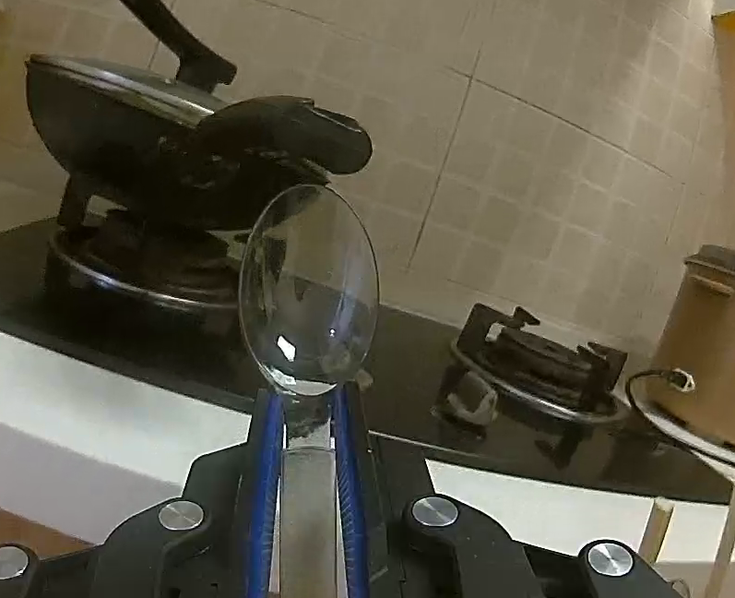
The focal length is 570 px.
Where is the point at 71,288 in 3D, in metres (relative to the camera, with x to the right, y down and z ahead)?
(-0.219, -0.006, 0.381)

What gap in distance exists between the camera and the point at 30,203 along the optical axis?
0.61 meters

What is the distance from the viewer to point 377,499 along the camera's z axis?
0.285ft

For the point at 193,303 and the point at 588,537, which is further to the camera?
the point at 193,303

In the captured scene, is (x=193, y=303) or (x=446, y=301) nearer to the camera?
(x=193, y=303)

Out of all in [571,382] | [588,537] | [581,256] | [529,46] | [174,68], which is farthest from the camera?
[581,256]

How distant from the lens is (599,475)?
0.40 m

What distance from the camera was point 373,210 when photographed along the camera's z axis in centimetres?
81.9

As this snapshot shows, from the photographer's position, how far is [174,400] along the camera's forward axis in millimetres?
294

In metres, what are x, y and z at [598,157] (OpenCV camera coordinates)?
(0.383, -0.226, 0.860)

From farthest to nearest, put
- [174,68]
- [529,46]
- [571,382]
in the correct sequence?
1. [529,46]
2. [174,68]
3. [571,382]

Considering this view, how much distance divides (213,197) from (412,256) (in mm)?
463

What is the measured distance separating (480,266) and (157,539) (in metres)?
0.83

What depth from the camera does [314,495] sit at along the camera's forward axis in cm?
11.0

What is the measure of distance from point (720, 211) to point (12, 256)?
111.4 centimetres

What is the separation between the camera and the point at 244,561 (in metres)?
0.07

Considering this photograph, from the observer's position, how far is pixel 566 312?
3.001 feet

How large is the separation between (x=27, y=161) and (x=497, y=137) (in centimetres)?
70.8

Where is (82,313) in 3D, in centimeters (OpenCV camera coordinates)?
(-19.1, 1.2, 34.8)

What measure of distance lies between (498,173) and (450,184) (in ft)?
0.26

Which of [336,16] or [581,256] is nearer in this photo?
[336,16]

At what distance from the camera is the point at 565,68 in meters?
0.82
